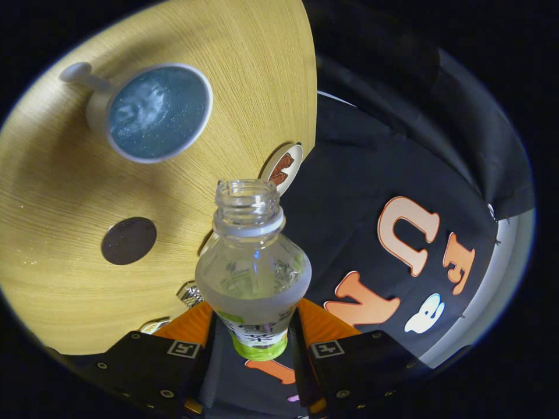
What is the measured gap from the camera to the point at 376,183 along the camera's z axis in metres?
0.682

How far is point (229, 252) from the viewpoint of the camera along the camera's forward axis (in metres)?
0.085

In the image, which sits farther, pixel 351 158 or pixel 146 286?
pixel 351 158

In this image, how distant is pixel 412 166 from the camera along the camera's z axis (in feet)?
2.247

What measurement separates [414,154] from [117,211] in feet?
3.410

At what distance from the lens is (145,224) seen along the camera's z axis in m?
0.234

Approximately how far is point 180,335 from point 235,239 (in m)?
0.072

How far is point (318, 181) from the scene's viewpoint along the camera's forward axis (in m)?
0.709

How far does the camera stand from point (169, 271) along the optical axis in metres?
0.359

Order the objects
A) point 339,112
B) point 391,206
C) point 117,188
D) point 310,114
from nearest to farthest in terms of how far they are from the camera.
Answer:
1. point 117,188
2. point 310,114
3. point 391,206
4. point 339,112

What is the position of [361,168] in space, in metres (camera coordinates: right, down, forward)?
(0.333, -0.190, 0.708)

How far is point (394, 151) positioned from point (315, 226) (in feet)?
1.785

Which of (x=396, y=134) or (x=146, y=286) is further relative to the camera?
(x=396, y=134)

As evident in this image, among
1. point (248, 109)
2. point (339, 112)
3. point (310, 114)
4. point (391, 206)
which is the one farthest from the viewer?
point (339, 112)

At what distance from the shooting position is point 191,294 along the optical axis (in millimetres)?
467

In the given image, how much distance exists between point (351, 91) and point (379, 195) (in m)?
0.540

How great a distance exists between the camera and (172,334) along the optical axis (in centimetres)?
7.0

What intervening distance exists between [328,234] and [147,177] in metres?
0.577

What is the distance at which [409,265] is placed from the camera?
57.1 cm

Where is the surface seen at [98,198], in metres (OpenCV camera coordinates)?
(-0.200, -0.017, 0.141)

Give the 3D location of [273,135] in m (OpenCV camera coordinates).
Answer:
(-0.009, -0.197, 0.413)

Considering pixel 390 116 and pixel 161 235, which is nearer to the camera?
pixel 161 235

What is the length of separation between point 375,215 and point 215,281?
0.686 m
